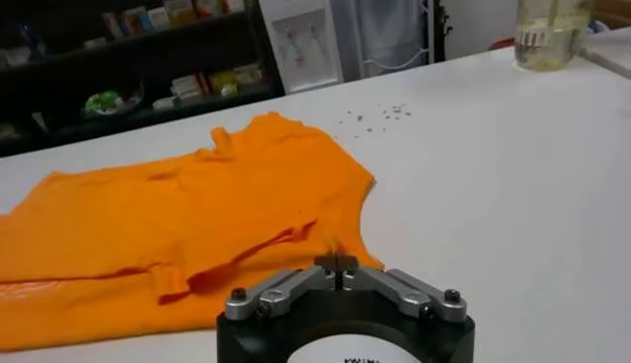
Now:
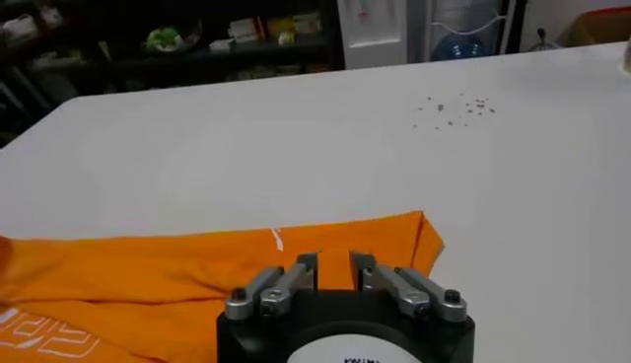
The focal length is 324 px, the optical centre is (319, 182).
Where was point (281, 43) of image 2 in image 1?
[224, 95]
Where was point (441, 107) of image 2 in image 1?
[360, 117]
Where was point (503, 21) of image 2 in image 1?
[427, 53]
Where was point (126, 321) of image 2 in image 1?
out of view
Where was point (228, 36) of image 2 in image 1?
[171, 93]
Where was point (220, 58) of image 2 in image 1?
[163, 114]
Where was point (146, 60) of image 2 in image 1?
[86, 126]
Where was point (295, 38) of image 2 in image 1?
[238, 89]
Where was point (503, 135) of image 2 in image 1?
[419, 133]
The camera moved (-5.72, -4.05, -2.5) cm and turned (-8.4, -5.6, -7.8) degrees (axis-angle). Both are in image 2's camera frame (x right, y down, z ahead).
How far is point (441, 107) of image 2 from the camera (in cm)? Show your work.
Match in image 1: (360, 117)
Lens distortion: small
Without the rotation = (360, 117) rotated by (8.4, 5.6, 7.8) degrees = (407, 73)
Disparity in x = 407 - 441 = -34 px
Pixels from centre = 407 - 319 = 88 px
Depth = (focal length * move right - pixels from centre * move ahead) / disparity = (324 * (-5.72) - 88 * (-2.5)) / (-34) = (-1853.28 - (-220)) / (-34) = -1633.28 / (-34) = 48.0 cm
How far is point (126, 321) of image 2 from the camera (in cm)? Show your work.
Match in image 1: out of view, so can't triangulate
Estimated depth ~ 31.9 cm
